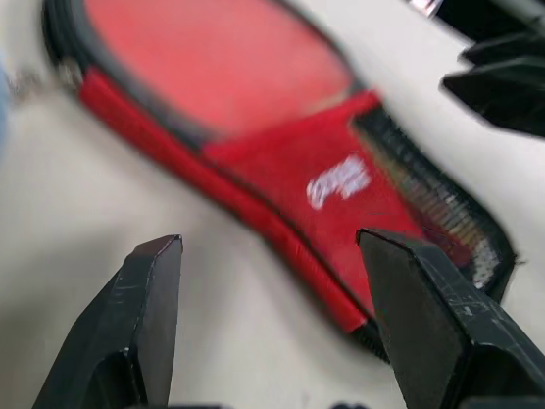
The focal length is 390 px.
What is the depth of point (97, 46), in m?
0.16
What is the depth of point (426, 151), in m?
0.27
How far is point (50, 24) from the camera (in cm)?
16.1
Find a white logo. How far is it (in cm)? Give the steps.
Pixel: (337, 180)
Edge pixels: (328, 170), (346, 199)
Span in the image = sqrt((346 - 328)^2 + (199 - 170)^2) = 34 px
True span ≈ 1.7 cm
Distance = focal length * true span / span in the image = 390 * 1.7 / 34 = 19.5 cm
